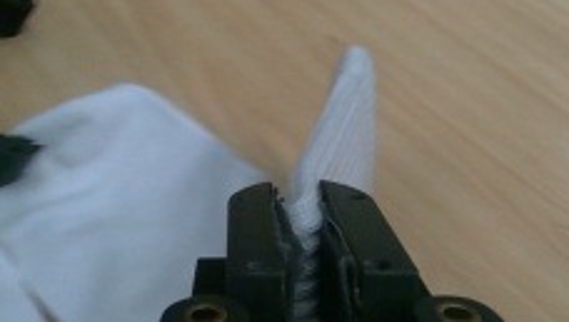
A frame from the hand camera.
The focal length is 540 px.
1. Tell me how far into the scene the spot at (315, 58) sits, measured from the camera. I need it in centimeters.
It's roughly 24.8 cm from the lens.
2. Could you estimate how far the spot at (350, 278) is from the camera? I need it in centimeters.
The depth is 8.1 cm.
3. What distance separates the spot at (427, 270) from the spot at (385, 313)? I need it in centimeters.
Around 13.0 cm.
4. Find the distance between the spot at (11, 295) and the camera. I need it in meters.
Around 0.181 m.
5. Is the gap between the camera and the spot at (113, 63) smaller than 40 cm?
Yes
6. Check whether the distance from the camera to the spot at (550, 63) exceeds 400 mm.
No
